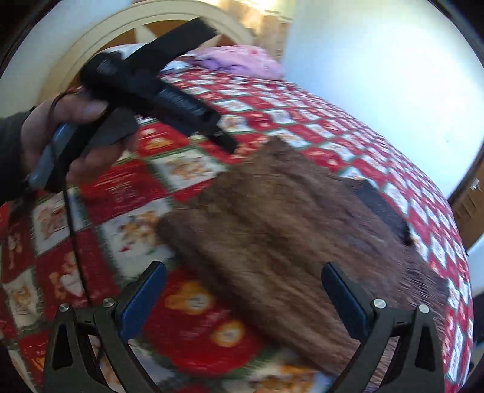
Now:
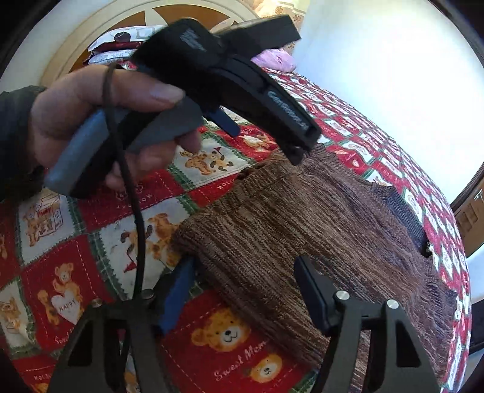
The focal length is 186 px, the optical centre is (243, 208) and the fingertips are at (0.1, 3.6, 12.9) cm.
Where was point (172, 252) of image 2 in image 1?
[157, 237]
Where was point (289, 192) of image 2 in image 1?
[252, 188]
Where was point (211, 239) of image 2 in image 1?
[186, 227]
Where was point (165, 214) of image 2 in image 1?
[152, 211]
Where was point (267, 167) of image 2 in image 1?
[235, 169]
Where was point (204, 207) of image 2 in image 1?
[182, 204]
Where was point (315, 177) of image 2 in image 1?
[281, 176]
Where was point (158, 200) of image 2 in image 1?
[148, 201]
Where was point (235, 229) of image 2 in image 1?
[204, 219]
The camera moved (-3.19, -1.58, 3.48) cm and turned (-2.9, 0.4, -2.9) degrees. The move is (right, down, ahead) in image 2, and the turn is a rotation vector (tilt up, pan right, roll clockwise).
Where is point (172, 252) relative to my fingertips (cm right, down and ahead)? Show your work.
Same point in image 1: (157, 237)
Lens distortion: small
Corrected for the turn = (157, 237) rotated by (2.9, -0.4, 2.9) degrees = (155, 223)
Parallax in y = 223 - 252 = -29 px
Pixels from centre = 223 - 208 = 15 px
Depth = (focal length * move down - pixels from centre * move ahead) / parallax = (186 * (-1.58) - 15 * 3.48) / (-29) = (-293.88 - 52.2) / (-29) = -346.08 / (-29) = 11.9 cm
Right of the camera: about -4.9 cm
Down from the camera: about 3.1 cm
Offset = (right, down, depth) - fingertips = (-4.9, 3.1, 11.9) - (0.1, 3.6, 12.9) = (-5.0, -0.5, -1.0) cm
If I closed now, would that point be between the fingertips? no
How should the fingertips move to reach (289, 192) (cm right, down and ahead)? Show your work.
Same point in image 1: (252, 188)
Lens distortion: small
Corrected for the turn = (252, 188) rotated by (2.9, -0.4, 2.9) degrees = (252, 179)
Parallax in x = 252 - 289 = -37 px
Pixels from centre = 252 - 243 = 9 px
Depth = (focal length * move right - pixels from centre * move ahead) / parallax = (186 * (-3.19) - 9 * 3.48) / (-37) = (-593.34 - 31.32) / (-37) = -624.66 / (-37) = 16.9 cm
Right of the camera = (x - centre x) * depth / focal length = (289 - 243) * 16.9 / 186 = 4.2 cm
Down from the camera = (y - centre y) * depth / focal length = (192 - 208) * 16.9 / 186 = -1.5 cm
Offset = (right, down, depth) - fingertips = (4.2, -1.5, 16.9) - (0.1, 3.6, 12.9) = (4.1, -5.1, 4.0) cm
If I closed now, would that point be between the fingertips? no
